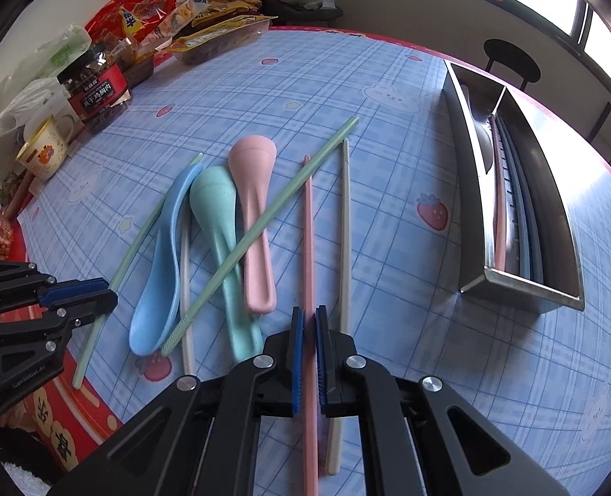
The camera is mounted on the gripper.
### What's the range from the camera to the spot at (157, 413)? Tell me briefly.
The spot at (157, 413) sits 5.0 centimetres from the camera.

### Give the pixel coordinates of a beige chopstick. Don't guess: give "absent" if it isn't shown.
(344, 232)

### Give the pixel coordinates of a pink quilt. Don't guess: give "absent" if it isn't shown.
absent

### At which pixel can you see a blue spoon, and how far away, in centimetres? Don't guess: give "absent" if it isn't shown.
(160, 273), 13.6 centimetres

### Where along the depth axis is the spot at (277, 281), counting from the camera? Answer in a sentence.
Relative to the camera, the spot at (277, 281) sits at a depth of 14.2 centimetres.

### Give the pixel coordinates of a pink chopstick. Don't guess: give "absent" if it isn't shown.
(308, 240)

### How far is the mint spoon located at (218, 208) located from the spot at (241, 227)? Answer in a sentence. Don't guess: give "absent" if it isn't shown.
The mint spoon located at (218, 208) and the spot at (241, 227) sit about 1.9 centimetres from each other.

